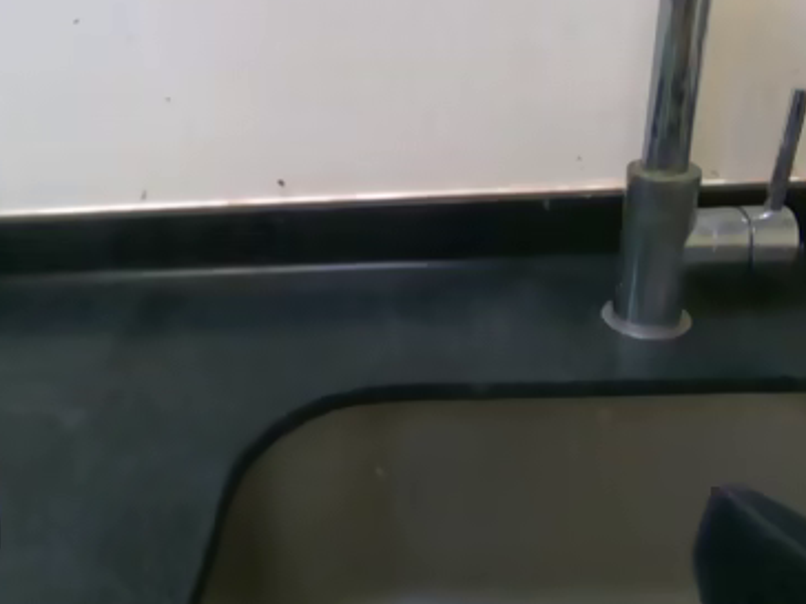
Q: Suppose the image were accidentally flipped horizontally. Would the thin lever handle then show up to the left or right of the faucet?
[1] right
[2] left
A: 2
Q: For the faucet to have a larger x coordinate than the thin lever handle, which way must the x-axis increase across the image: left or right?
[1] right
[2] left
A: 2
